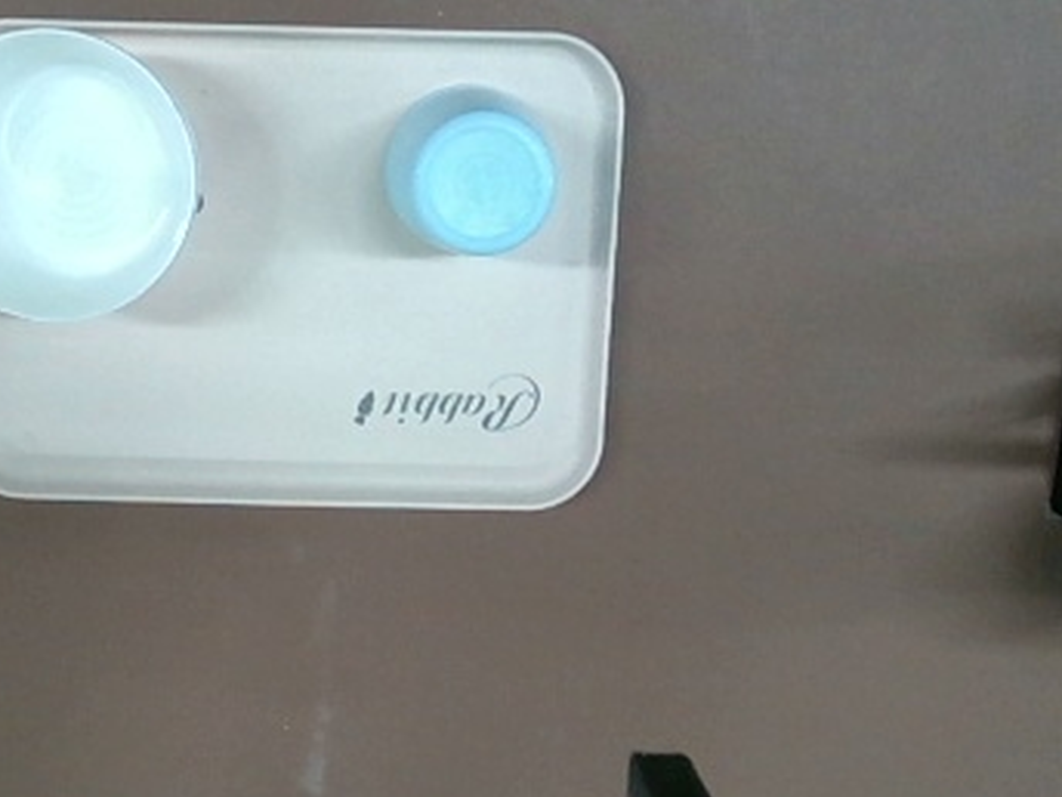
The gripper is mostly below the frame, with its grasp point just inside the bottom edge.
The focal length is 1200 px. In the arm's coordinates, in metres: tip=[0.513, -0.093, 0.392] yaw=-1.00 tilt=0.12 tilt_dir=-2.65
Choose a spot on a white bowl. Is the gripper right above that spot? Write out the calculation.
White bowl: pixel (47, 143)
Where the gripper would land: (340, 281)
Error right in the picture ≈ -0.127 m
Error up in the picture ≈ 0.067 m
Picture right, in the arm's axes = (cos(yaw), sin(yaw)) = (cos(-1.00), sin(-1.00)) = (0.540, -0.841)
Picture up, in the arm's axes = (-sin(yaw), cos(yaw)) = (0.841, 0.540)
Move = error right × picture right + error up × picture up = -0.127 × (0.540, -0.841) + 0.067 × (0.841, 0.540) = (-0.012, 0.143) m
New position = tip + move = (0.513, -0.093) + (-0.012, 0.143) = (0.501, 0.050) m
Length of the move = √((-0.012)² + 0.143²) = 0.144 m
Lined up (within 0.02 m)? 0.144 ≥ 0.02, so no
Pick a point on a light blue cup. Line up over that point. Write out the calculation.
Light blue cup: pixel (473, 174)
Where the gripper would land: (340, 281)
Error right in the picture ≈ 0.054 m
Error up in the picture ≈ 0.056 m
Picture right, in the arm's axes = (cos(yaw), sin(yaw)) = (cos(-1.00), sin(-1.00)) = (0.540, -0.841)
Picture up, in the arm's axes = (-sin(yaw), cos(yaw)) = (0.841, 0.540)
Move = error right × picture right + error up × picture up = 0.054 × (0.540, -0.841) + 0.056 × (0.841, 0.540) = (0.076, -0.015) m
New position = tip + move = (0.513, -0.093) + (0.076, -0.015) = (0.589, -0.108) m
Length of the move = √(0.076² + (-0.015)²) = 0.077 m
Lined up before moving (within 0.02 m)? 0.077 ≥ 0.02, so no
